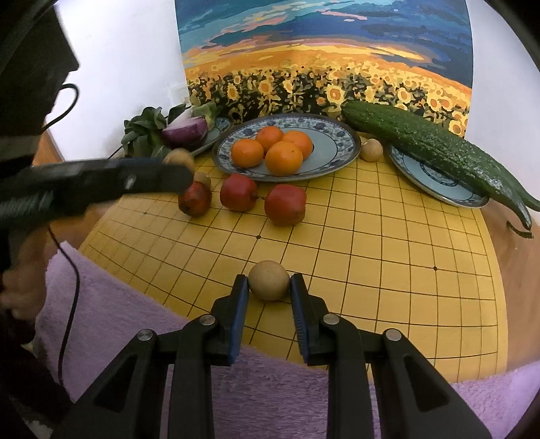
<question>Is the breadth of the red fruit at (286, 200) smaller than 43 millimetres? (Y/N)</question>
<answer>Y</answer>
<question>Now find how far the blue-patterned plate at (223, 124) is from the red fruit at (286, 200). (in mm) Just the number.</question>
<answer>249</answer>
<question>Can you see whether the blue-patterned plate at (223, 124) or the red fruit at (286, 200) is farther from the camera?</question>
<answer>blue-patterned plate</answer>
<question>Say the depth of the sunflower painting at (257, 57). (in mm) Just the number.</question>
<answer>243</answer>
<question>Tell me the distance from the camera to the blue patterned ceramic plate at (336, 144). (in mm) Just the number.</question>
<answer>229</answer>
